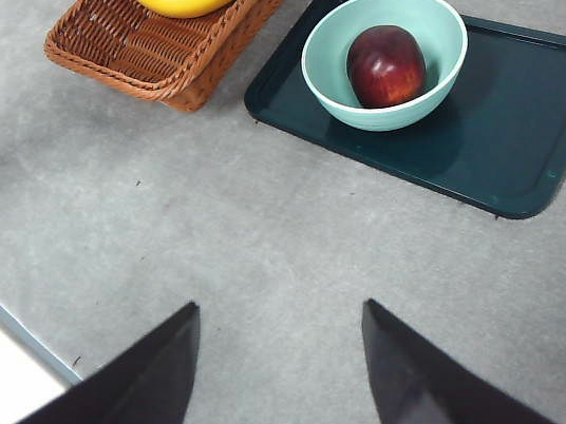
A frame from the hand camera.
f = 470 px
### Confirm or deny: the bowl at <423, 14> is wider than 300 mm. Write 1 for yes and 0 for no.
0

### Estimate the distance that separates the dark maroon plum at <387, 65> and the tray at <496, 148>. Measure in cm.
10.1

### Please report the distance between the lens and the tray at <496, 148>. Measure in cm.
35.1

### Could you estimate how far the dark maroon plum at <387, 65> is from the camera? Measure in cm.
34.7

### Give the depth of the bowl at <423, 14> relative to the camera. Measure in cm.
37.2

